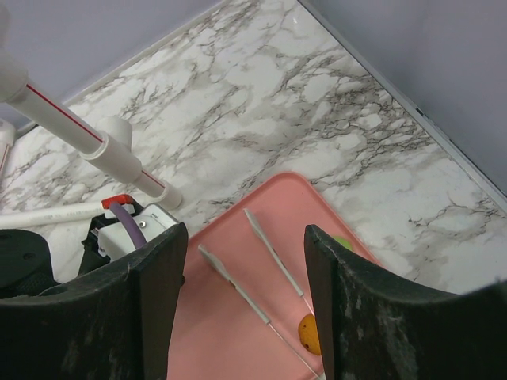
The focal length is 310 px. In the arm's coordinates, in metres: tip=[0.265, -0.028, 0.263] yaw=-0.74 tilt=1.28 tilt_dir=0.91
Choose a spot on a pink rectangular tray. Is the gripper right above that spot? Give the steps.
Pink rectangular tray: pixel (220, 340)
Where the gripper would land: (308, 286)
Error right in the image: about -0.110 m
Error up in the image: about -0.059 m
Image right, in the arm's axes = (cos(yaw), sin(yaw)) = (cos(-0.74), sin(-0.74)) = (0.738, -0.674)
Image up, in the arm's axes = (-sin(yaw), cos(yaw)) = (0.674, 0.738)
Move = error right * image right + error up * image up = -0.110 * (0.738, -0.674) + (-0.059) * (0.674, 0.738) = (-0.121, 0.031) m
Goal = tip + move = (0.265, -0.028) + (-0.121, 0.031) = (0.144, 0.003) m
Distance to move = sqrt((-0.121)^2 + 0.031^2) = 0.125 m
Lined up (within 0.02 m)? 0.125 >= 0.02, so no
